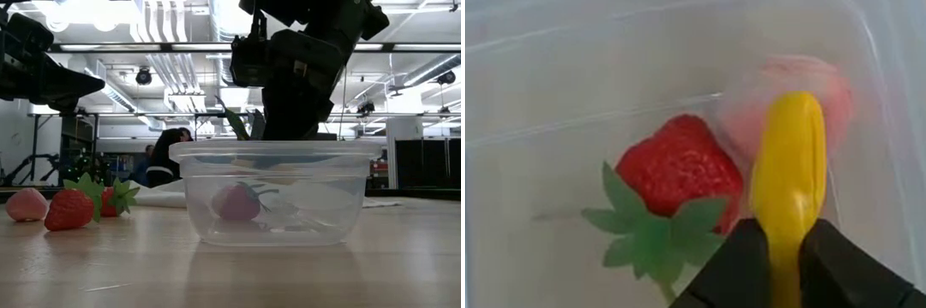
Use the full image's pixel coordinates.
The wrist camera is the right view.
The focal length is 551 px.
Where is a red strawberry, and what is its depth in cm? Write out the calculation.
Position in the image: (679, 172)
Edge pixels: (650, 209), (726, 154)
Size in pixels = sqrt((726 - 650)**2 + (209 - 154)**2) = 94 px
Actual size ~ 2.2 cm
Depth = focal length * actual size / size in pixels = 551 * 2.2 / 94 = 12.9 cm
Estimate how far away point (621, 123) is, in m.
0.164
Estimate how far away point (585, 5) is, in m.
0.149
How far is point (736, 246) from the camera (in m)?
0.091
